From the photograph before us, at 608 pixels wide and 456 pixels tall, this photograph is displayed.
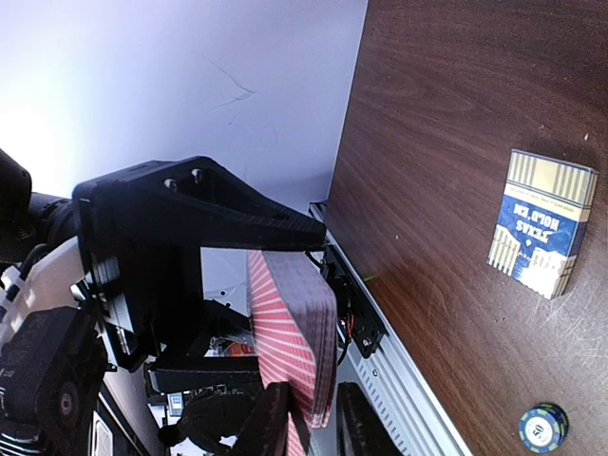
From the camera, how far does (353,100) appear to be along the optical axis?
46.3cm

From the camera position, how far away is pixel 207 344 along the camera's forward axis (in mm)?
164

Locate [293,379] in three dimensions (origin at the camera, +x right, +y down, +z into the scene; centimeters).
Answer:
(-0.5, 4.6, 9.0)

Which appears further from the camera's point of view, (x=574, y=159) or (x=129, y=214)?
(x=574, y=159)

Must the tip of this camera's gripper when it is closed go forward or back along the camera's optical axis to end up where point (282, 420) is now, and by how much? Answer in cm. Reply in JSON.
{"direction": "back", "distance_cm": 1.8}

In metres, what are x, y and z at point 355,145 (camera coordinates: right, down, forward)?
(0.069, -0.118, 0.463)

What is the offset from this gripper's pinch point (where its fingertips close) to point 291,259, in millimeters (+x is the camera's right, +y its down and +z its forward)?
(-8, -43, 19)

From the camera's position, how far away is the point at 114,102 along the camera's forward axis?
426 mm

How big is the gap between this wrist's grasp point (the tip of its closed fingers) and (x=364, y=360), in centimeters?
38.7

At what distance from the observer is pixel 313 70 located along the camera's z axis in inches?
19.26

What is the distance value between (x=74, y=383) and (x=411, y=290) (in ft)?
1.105

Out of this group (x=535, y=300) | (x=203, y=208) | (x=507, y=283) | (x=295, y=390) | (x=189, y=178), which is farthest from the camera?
(x=507, y=283)

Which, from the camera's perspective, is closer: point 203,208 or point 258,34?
point 203,208

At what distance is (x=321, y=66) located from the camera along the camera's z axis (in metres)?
0.488

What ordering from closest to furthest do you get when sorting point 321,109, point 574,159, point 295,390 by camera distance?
point 295,390
point 574,159
point 321,109

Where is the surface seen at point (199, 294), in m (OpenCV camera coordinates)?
(-0.066, 0.042, 0.186)

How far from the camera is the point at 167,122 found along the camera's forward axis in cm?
47.5

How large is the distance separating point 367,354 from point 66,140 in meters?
0.592

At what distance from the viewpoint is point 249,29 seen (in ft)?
1.400

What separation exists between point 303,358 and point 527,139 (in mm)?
230

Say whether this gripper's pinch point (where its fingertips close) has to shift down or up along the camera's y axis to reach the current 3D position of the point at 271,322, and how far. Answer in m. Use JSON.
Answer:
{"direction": "up", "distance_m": 0.021}

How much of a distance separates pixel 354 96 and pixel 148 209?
0.421m

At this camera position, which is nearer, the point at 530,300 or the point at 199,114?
the point at 530,300

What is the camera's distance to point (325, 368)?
0.084 meters

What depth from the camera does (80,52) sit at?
0.359 metres

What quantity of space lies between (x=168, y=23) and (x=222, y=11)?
0.275 feet

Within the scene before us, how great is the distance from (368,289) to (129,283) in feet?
1.201
